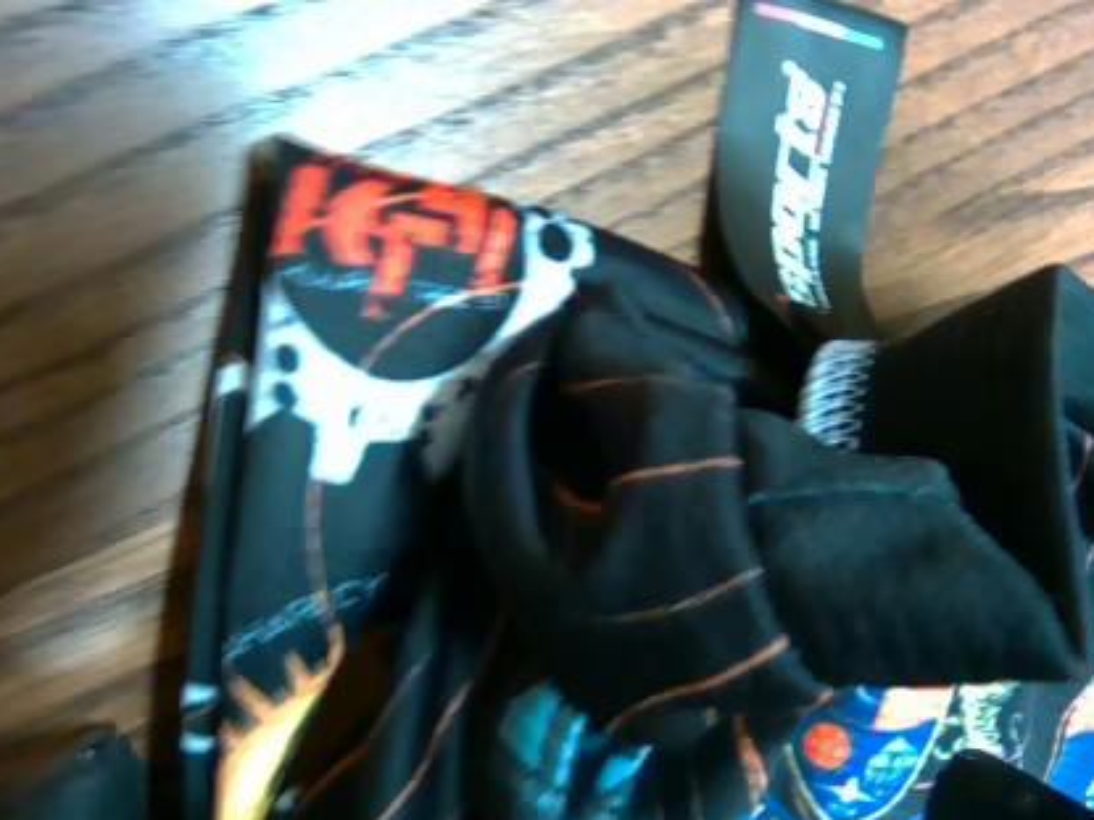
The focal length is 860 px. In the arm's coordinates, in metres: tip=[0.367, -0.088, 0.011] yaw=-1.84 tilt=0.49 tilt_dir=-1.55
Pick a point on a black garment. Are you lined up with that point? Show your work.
Black garment: at (628, 615)
Going straight down, the gripper lands at: (531, 779)
Gap right in the picture: about 0.006 m
Gap up in the picture: about 0.022 m
Picture right, in the arm's axes = (cos(yaw), sin(yaw)) = (cos(-1.84), sin(-1.84)) = (-0.266, -0.964)
Picture up, in the arm's axes = (-sin(yaw), cos(yaw)) = (0.964, -0.266)
Move = gap right * picture right + gap up * picture up = 0.006 * (-0.266, -0.964) + 0.022 * (0.964, -0.266) = (0.020, -0.012) m
New position = tip + move = (0.367, -0.088) + (0.020, -0.012) = (0.387, -0.100) m
Distance to move = sqrt(0.020^2 + (-0.012)^2) = 0.023 m
Lined up (within 0.02 m)? 0.023 >= 0.02, so no
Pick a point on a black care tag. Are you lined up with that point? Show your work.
Black care tag: at (815, 51)
Going straight down, the gripper lands at: (531, 779)
Gap right in the picture: about 0.052 m
Gap up in the picture: about 0.080 m
Picture right, in the arm's axes = (cos(yaw), sin(yaw)) = (cos(-1.84), sin(-1.84)) = (-0.266, -0.964)
Picture up, in the arm's axes = (-sin(yaw), cos(yaw)) = (0.964, -0.266)
Move = gap right * picture right + gap up * picture up = 0.052 * (-0.266, -0.964) + 0.080 * (0.964, -0.266) = (0.063, -0.071) m
New position = tip + move = (0.367, -0.088) + (0.063, -0.071) = (0.430, -0.159) m
Distance to move = sqrt(0.063^2 + (-0.071)^2) = 0.095 m
Lined up (within 0.02 m)? 0.095 >= 0.02, so no
